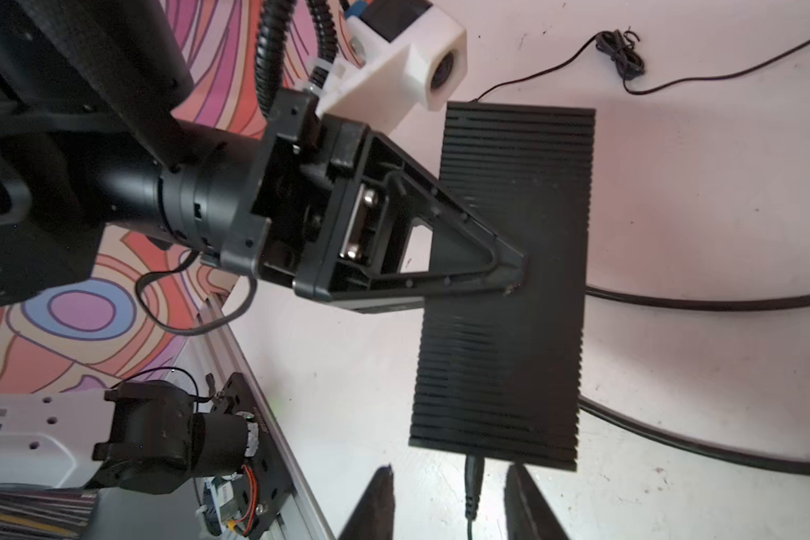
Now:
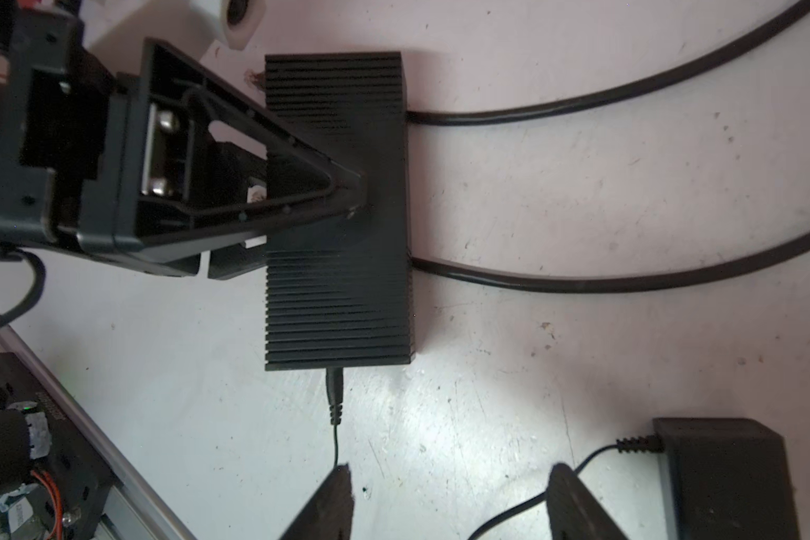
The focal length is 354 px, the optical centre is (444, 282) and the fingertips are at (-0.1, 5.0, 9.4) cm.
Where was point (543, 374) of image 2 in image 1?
[655, 510]
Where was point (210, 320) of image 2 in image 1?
[387, 390]
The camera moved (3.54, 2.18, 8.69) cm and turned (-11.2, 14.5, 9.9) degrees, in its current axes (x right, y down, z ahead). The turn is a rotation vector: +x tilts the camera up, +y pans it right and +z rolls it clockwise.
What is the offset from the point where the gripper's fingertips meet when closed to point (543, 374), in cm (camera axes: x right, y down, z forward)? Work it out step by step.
Same point in image 1: (655, 510)
Lens distortion: small
Without the rotation = (655, 510) rotated by (11.2, -14.5, -9.9) degrees = (559, 380)
Shift in x = 559 - 543 = 16 px
Pixels from centre = 559 - 444 = 115 px
Depth = (focal length * move right - pixels from centre * move ahead) / shift = (354 * 3.54 - 115 * 8.69) / 16 = (1253.16 - 999.35) / 16 = 253.81 / 16 = 15.9 cm
Right of the camera: about 4.6 cm
Down from the camera: about 3.8 cm
Offset = (right, down, depth) - fingertips = (4.6, 3.8, 15.9) - (-0.1, 5.0, 9.4) = (4.7, -1.2, 6.5) cm
Between the fingers? no
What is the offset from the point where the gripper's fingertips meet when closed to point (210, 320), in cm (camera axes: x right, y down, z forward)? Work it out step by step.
Same point in image 1: (387, 390)
Lens distortion: small
Without the rotation = (387, 390) rotated by (11.2, -14.5, -9.9) degrees = (309, 339)
Shift in x = 309 - 210 = 99 px
Pixels from centre = 309 - 444 = -135 px
Depth = (focal length * move right - pixels from centre * move ahead) / shift = (354 * 3.54 - (-135) * 8.69) / 99 = (1253.16 - (-1173.15)) / 99 = 2426.31 / 99 = 24.5 cm
Right of the camera: about -16.2 cm
Down from the camera: about 2.4 cm
Offset = (right, down, depth) - fingertips = (-16.2, 2.4, 24.5) - (-0.1, 5.0, 9.4) = (-16.1, -2.6, 15.1) cm
Between the fingers? no
